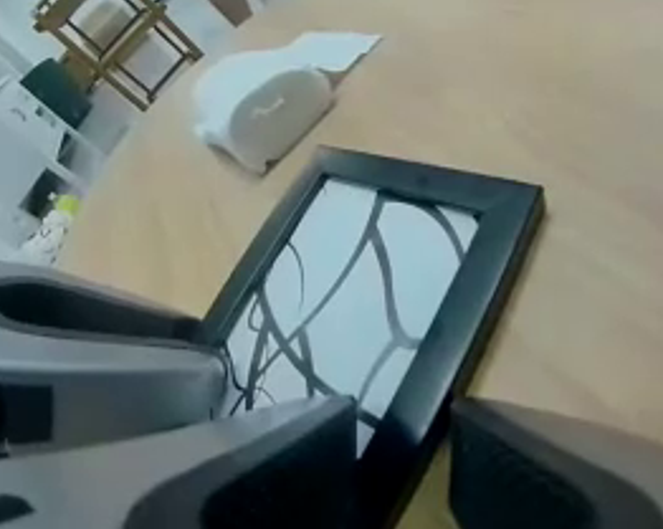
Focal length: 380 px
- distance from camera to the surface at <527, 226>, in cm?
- 11.2 cm
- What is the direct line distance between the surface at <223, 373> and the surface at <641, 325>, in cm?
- 13.7 cm
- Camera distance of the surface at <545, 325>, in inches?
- 4.1 in
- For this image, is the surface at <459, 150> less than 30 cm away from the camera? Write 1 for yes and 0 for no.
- 1
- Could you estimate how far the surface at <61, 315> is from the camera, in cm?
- 14.6 cm
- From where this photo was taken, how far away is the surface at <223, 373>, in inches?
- 5.4 in
